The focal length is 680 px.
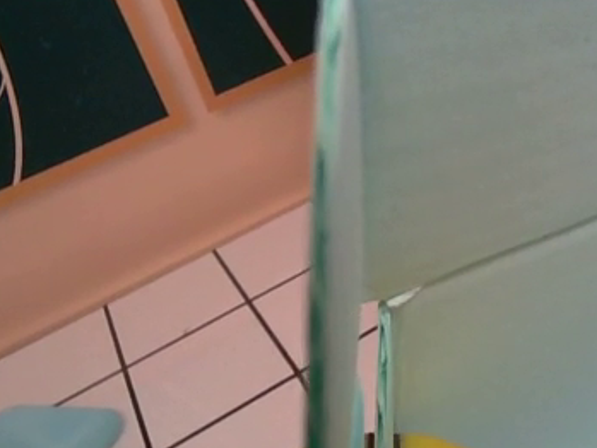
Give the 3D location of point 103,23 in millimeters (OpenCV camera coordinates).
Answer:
(-150, -157, 545)

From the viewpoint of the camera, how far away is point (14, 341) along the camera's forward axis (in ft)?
1.922

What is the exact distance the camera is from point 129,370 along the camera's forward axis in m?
0.497

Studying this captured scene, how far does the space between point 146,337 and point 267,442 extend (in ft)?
0.545

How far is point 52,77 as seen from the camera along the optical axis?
54.7 centimetres

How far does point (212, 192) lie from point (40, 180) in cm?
14.1

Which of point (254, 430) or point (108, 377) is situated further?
point (108, 377)

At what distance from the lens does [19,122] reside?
21.64 inches

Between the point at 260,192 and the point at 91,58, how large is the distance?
183 mm

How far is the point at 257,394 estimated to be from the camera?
1.410ft

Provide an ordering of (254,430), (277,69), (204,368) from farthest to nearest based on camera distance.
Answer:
(277,69)
(204,368)
(254,430)

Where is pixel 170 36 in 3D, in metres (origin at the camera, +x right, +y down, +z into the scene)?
(-0.103, -0.153, 0.566)

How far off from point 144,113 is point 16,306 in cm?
19.5

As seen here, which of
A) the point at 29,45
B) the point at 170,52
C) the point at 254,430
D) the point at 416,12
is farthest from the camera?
the point at 170,52

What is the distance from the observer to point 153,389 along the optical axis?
0.469 m

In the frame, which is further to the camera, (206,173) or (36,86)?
(206,173)

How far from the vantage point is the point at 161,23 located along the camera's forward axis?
56.1cm

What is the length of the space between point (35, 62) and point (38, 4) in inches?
1.70

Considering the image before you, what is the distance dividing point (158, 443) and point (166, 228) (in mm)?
237

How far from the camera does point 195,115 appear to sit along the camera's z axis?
0.595m

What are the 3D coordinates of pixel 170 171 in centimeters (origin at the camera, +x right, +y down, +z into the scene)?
(-11.0, -4.5, 60.3)

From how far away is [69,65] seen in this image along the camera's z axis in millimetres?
548

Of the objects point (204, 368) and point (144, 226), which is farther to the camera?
point (144, 226)
